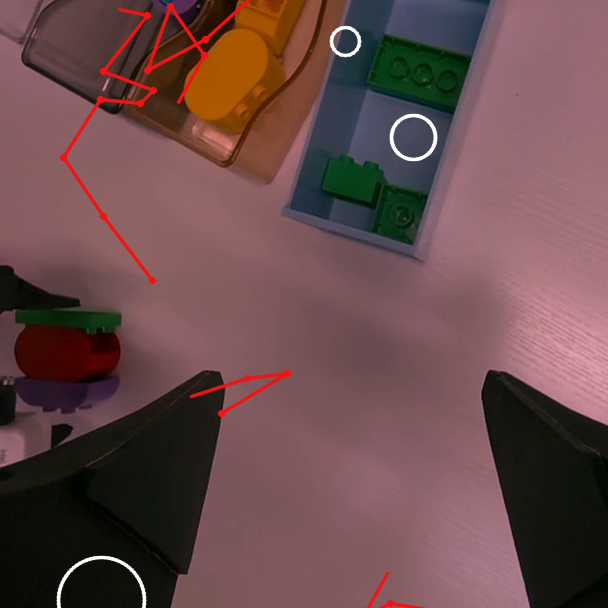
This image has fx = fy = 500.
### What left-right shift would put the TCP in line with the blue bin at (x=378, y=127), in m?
0.016 m to the right

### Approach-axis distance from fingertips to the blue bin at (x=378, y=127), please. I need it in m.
Approximately 0.219 m

